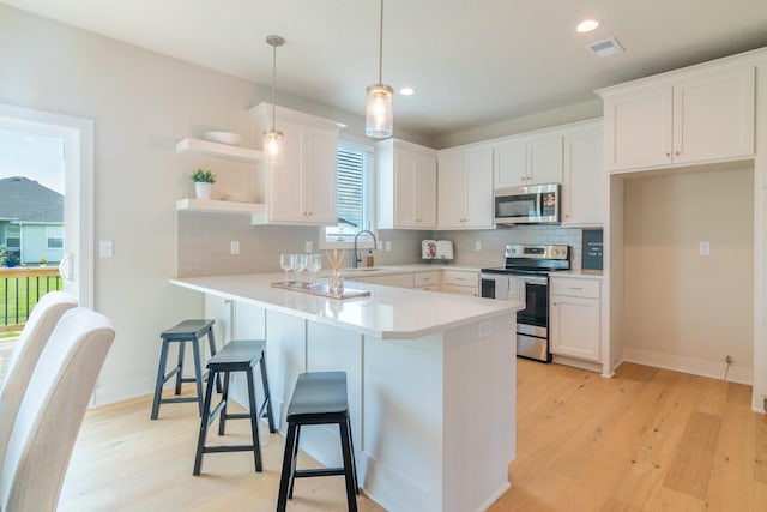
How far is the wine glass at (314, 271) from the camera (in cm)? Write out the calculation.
Edge pixels: (314, 253), (314, 284)
Physical span ≈ 20.4 cm
Span in pixels = 284 - 253 = 31 px
Focal length ≈ 390 px
Depth = focal length × physical span / span in pixels = 390 × 20.4 / 31 = 256.6 cm
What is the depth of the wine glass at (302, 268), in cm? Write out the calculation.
Edge pixels: (301, 253), (298, 283)
Physical span ≈ 20.3 cm
Span in pixels = √((301 - 298)² + (283 - 253)²) = 30 px
Depth = focal length × physical span / span in pixels = 390 × 20.3 / 30 = 263.9 cm
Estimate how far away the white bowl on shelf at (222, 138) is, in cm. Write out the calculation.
Edge pixels: (203, 134), (241, 140)
Physical span ≈ 31.7 cm
Span in pixels = √((241 - 203)² + (140 - 134)²) = 38 px
Depth = focal length × physical span / span in pixels = 390 × 31.7 / 38 = 325.3 cm
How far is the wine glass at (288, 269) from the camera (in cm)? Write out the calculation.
Edge pixels: (287, 253), (288, 282)
Physical span ≈ 19.6 cm
Span in pixels = √((288 - 287)² + (282 - 253)²) = 29 px
Depth = focal length × physical span / span in pixels = 390 × 19.6 / 29 = 263.6 cm
